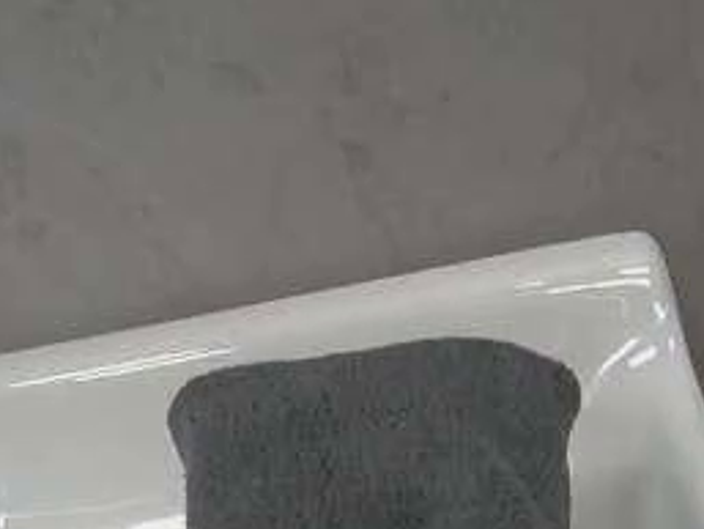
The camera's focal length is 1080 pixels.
Along the camera's viewing axis, the surface at x=656, y=459 is 10.6 inches out.
The surface at x=439, y=209 appears at a camera distance of 13.0 inches.
The surface at x=190, y=272 sits 13.3 inches from the camera.
The surface at x=135, y=417 lies at roughly 12.7 inches from the camera.
The vector from the surface at x=135, y=417 to the surface at x=541, y=195 has a length of 5.5 inches.
The segment joining the surface at x=656, y=459 and the surface at x=560, y=149 has a length of 3.9 inches.
The camera is separated from the surface at x=17, y=502 by 12.9 inches.
The segment joining the surface at x=439, y=209 and the surface at x=190, y=272 has a length of 3.1 inches.
